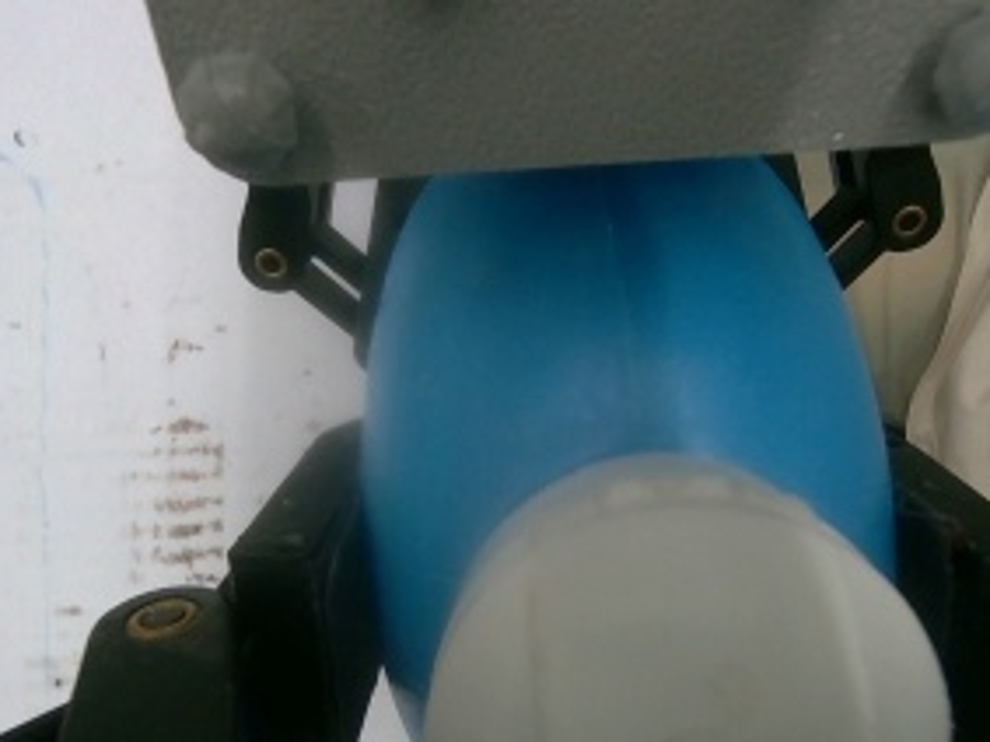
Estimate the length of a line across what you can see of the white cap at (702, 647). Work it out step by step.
True size ≈ 3.7 cm
Edges: (442, 647), (928, 647)
Size in the image = 928 - 442 = 486 px
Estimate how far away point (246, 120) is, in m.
0.053
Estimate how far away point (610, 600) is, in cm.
5.4
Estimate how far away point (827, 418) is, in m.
0.077
